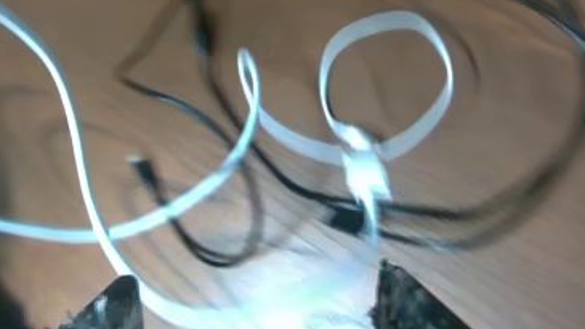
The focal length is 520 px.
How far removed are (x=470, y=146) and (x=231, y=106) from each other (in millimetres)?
176

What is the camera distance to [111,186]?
1.456 feet

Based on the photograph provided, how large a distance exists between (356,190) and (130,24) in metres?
0.250

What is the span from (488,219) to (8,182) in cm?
43.1

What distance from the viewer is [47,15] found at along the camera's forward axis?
19.21 inches

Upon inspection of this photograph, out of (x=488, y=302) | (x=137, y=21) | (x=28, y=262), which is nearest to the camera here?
(x=488, y=302)

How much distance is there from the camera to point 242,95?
40.3 centimetres

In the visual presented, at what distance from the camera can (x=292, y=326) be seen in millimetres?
376

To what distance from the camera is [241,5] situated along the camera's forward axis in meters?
0.408

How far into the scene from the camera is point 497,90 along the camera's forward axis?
336 millimetres

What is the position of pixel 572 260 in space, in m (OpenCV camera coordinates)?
(0.160, 0.055, 0.317)

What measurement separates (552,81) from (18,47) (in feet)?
1.555

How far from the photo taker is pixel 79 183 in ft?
1.503

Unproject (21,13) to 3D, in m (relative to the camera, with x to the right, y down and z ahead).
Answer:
(-0.278, -0.154, 0.502)

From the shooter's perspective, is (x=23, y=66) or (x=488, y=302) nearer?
(x=488, y=302)

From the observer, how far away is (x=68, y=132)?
468 millimetres

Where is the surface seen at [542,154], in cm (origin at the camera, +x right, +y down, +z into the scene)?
(14.9, -0.6, 32.5)

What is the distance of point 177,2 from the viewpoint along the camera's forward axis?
431 millimetres

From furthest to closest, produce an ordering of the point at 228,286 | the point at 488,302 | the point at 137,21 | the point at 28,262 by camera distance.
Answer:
the point at 28,262 → the point at 137,21 → the point at 228,286 → the point at 488,302

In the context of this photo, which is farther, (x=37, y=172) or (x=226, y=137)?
(x=37, y=172)

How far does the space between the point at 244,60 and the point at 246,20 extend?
0.032 m

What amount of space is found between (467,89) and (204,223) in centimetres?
21.4

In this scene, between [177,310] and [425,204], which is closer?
[425,204]
